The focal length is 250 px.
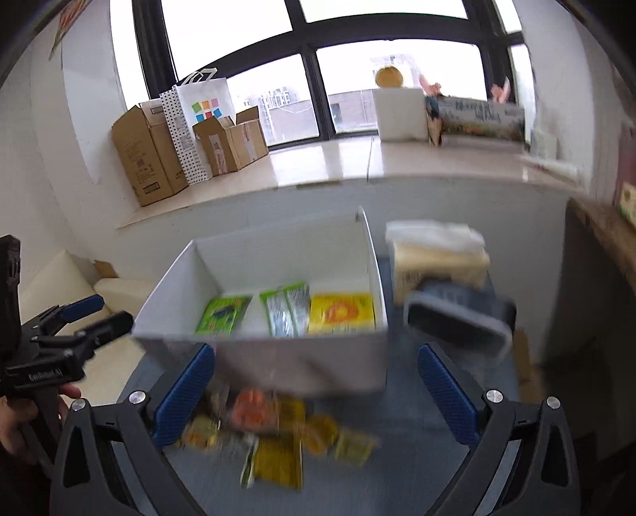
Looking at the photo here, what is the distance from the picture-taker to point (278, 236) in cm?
36.6

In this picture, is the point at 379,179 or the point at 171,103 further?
the point at 171,103

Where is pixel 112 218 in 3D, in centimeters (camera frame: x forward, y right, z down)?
(69.3, -77.7, -21.5)

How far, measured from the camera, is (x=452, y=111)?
1.606ft

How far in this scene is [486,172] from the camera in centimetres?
36.6

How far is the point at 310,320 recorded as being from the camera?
330 millimetres

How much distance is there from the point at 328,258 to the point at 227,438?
294mm

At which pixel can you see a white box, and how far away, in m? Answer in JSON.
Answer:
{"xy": [278, 365], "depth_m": 0.221}

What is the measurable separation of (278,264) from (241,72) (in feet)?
3.09

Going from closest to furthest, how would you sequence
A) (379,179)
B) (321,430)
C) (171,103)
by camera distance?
(321,430)
(379,179)
(171,103)

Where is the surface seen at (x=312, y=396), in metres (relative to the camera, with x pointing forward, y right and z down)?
(0.261, -0.001, 0.144)

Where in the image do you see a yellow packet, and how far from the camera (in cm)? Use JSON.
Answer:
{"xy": [342, 313], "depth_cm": 32.8}

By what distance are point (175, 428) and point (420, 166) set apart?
0.53m

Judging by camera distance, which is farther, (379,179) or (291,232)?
(379,179)

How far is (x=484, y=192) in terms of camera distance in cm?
36.2

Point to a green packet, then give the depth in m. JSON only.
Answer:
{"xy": [222, 315], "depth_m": 0.378}

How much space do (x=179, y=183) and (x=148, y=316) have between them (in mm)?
688

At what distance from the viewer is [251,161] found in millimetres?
793

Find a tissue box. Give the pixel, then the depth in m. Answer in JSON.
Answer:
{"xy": [437, 258], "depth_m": 0.280}

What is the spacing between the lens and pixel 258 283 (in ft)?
1.40

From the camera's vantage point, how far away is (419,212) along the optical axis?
16.91 inches
